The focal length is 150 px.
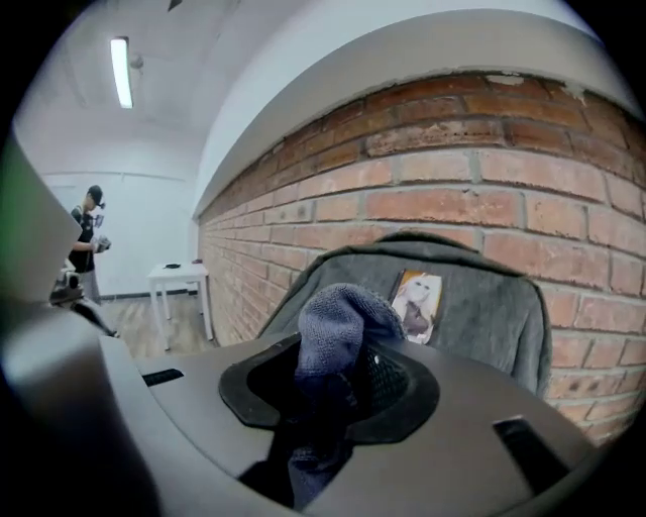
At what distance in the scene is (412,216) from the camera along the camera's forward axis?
0.679 feet

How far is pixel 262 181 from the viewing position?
0.504 m

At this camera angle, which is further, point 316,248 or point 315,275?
point 316,248

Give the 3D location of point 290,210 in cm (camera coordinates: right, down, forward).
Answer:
(-10.6, -12.3, 39.2)

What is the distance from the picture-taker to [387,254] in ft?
0.575

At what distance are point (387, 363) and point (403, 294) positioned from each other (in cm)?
7.8

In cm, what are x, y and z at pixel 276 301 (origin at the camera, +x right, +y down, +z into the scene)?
(-16.2, 13.6, 43.7)

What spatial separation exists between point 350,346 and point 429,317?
0.236 ft

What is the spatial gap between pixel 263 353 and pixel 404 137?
324 mm

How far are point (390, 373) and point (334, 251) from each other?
6.37 inches

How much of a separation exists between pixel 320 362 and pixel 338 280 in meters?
0.104

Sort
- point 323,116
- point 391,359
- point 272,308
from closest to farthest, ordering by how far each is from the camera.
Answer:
point 391,359, point 323,116, point 272,308

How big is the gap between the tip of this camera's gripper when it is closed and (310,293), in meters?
0.077

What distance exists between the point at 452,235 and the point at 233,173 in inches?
32.59

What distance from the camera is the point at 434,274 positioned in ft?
0.427

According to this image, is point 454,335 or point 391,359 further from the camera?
point 454,335

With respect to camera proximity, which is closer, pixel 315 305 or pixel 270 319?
pixel 315 305

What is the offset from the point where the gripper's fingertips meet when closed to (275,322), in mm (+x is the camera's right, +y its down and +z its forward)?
(-62, 30, 71)

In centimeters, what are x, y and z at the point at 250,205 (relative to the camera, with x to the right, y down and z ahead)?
(-32.4, -20.9, 56.9)

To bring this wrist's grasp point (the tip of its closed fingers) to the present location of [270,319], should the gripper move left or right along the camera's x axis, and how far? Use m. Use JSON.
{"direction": "left", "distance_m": 0.072}

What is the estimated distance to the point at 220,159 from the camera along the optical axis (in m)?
0.481

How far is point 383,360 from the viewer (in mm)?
69

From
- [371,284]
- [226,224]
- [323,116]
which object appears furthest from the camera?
[226,224]

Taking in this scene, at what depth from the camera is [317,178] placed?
329 millimetres

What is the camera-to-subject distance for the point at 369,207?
250 millimetres

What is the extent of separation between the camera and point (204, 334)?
135.9 cm

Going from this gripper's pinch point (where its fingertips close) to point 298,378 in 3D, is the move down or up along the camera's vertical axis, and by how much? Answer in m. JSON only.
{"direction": "down", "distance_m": 0.025}
